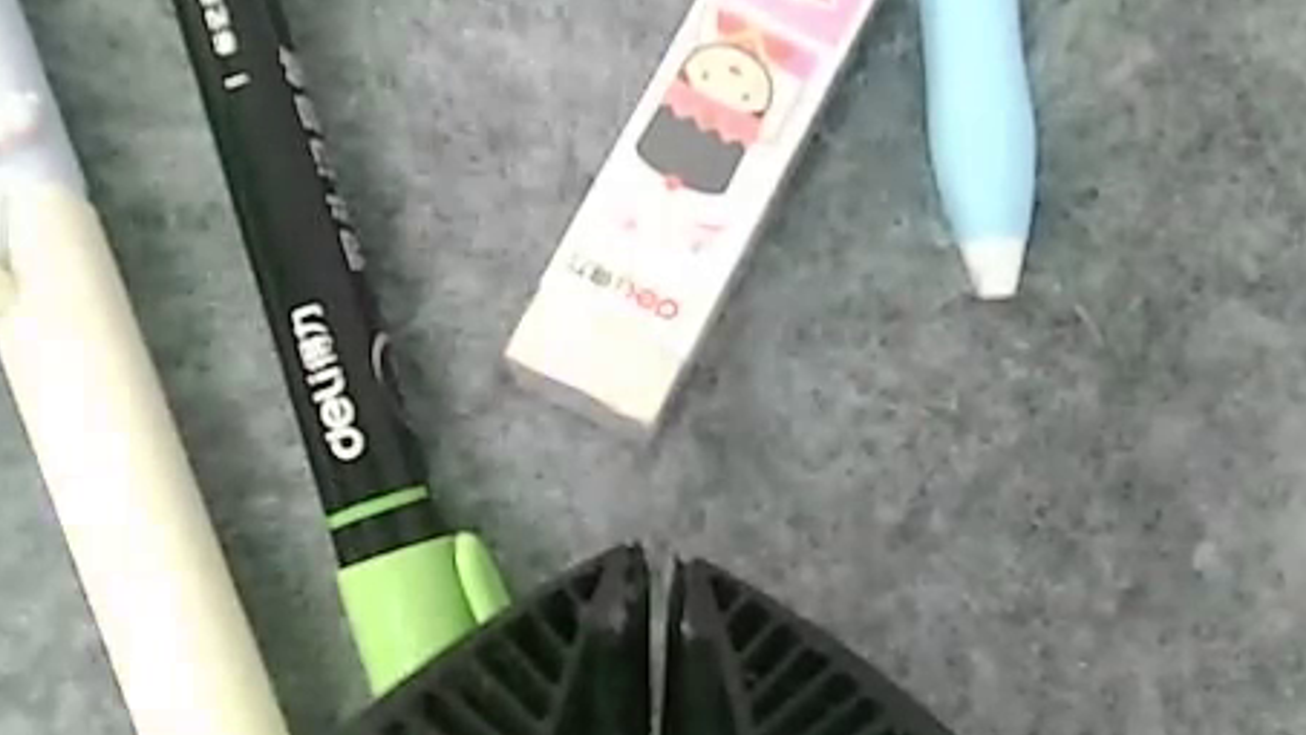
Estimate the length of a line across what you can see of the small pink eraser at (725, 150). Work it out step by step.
Physical span ≈ 1.6 cm
Edge pixels: (638, 105), (781, 180)
Span in pixels = √((781 − 638)² + (180 − 105)²) = 161 px
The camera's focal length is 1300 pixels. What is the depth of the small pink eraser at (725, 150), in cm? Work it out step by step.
Distance = focal length × physical span ÷ span in pixels = 1300 × 1.6 ÷ 161 = 12.9 cm
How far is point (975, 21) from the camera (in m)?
0.137
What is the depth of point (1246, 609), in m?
0.145
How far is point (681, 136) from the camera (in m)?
0.127
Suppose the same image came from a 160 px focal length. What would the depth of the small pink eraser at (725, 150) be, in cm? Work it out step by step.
Distance = focal length × physical span ÷ span in pixels = 160 × 1.6 ÷ 161 = 1.6 cm
